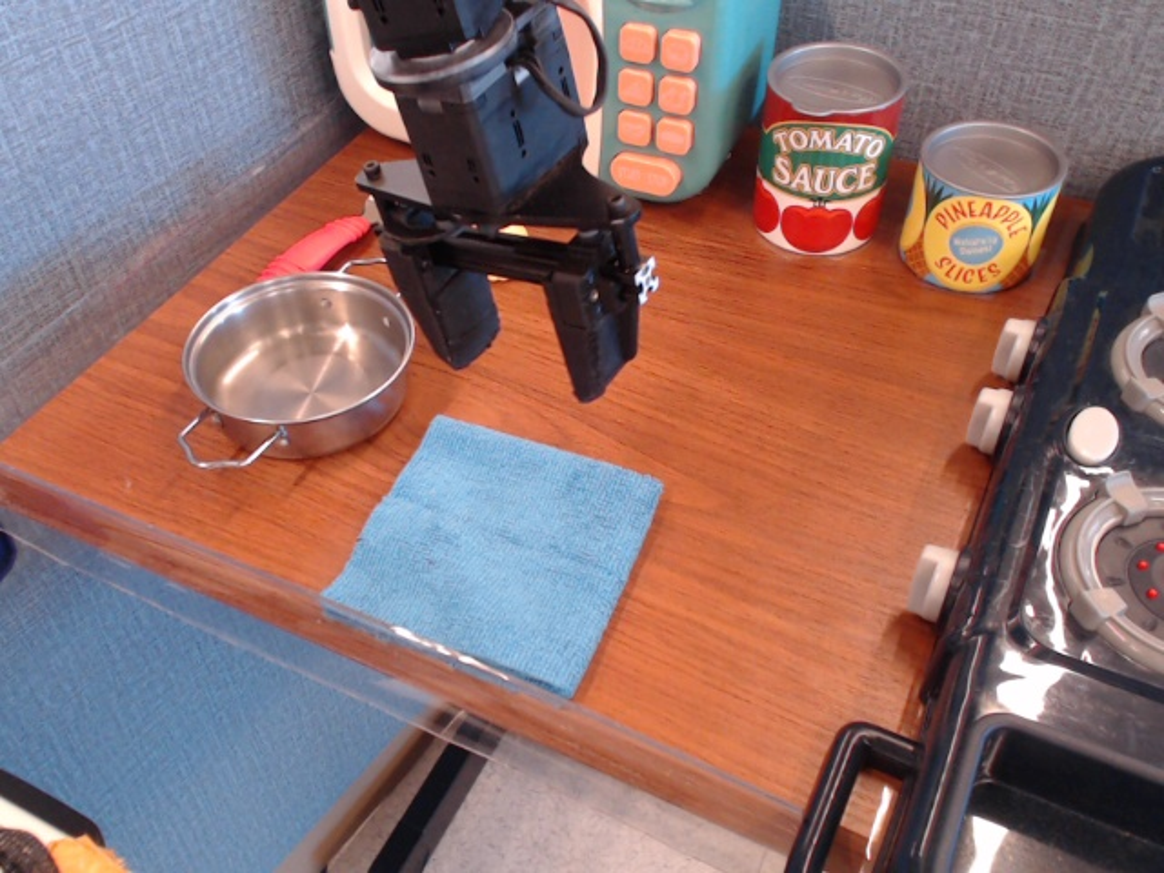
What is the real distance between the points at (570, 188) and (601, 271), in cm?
2.5
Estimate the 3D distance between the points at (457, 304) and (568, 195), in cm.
7.1
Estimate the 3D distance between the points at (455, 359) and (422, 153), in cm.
7.9
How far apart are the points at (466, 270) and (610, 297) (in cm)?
6.8
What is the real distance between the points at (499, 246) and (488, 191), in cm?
2.8
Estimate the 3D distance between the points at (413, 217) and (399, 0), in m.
0.078
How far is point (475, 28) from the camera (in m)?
0.279
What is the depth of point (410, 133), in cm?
30.6
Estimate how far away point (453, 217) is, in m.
0.316
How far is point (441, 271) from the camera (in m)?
0.352
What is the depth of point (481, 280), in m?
0.369
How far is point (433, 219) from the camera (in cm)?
34.9
